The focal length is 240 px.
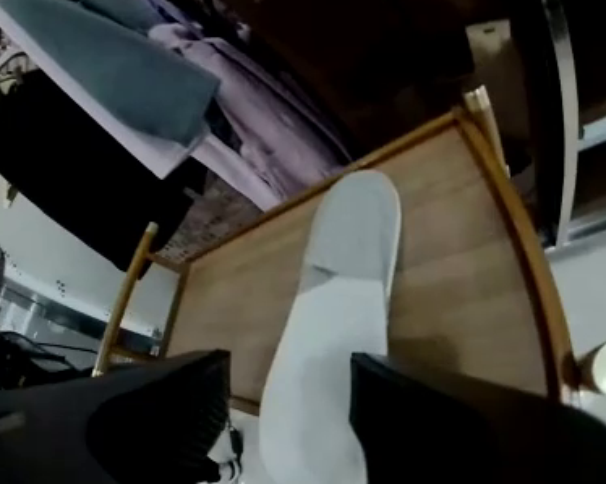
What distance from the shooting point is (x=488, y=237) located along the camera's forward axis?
0.517 ft

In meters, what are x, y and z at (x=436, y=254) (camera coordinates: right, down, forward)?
(0.106, 0.011, 0.183)

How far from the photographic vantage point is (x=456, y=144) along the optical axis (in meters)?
0.21

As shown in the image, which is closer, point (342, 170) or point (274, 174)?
point (342, 170)

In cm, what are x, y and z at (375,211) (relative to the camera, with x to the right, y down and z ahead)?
(7.0, -2.9, 23.2)

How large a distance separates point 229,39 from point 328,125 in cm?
25.7

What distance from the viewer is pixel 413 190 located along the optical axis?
0.743ft

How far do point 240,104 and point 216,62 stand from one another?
0.08 metres

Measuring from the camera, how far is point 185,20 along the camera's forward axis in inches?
12.53

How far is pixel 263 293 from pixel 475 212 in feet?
0.86

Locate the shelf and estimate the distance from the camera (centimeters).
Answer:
(449, 256), 17.4 centimeters

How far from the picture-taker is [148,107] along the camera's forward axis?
26.8cm

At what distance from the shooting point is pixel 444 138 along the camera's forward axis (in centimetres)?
22.5

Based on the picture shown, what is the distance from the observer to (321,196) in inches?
13.10

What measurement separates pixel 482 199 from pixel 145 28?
0.52m

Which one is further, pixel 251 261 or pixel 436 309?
pixel 251 261

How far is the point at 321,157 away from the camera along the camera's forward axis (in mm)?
431

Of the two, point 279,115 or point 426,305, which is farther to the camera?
point 279,115

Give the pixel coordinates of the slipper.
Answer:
(332, 308)
